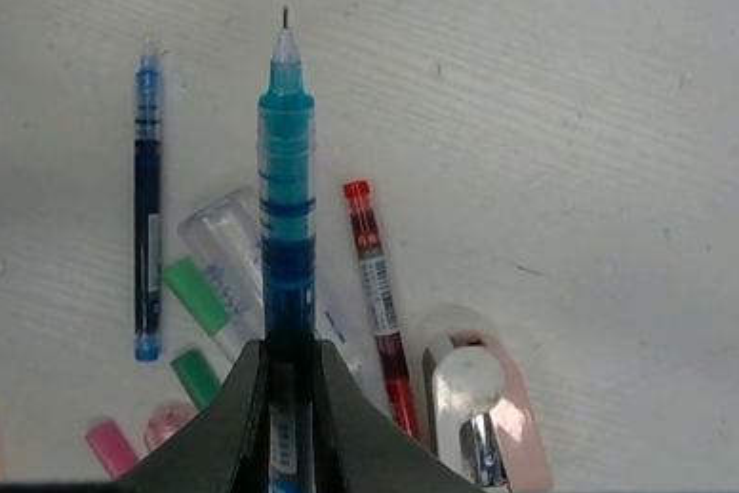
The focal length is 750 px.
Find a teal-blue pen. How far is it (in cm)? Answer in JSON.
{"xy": [286, 162], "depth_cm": 12.3}
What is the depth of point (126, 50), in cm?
28.1
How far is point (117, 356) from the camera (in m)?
0.298
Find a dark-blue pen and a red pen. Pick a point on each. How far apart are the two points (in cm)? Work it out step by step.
Dark-blue pen: at (147, 210), depth: about 28.4 cm
Red pen: at (376, 297), depth: about 28.2 cm
Offset across the image: about 9.2 cm
Depth offset = 28.4 - 28.2 = 0.2 cm
Distance = sqrt(offset across the image^2 + depth offset^2) = sqrt(9.2^2 + 0.2^2) = 9.2 cm
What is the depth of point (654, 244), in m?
0.280
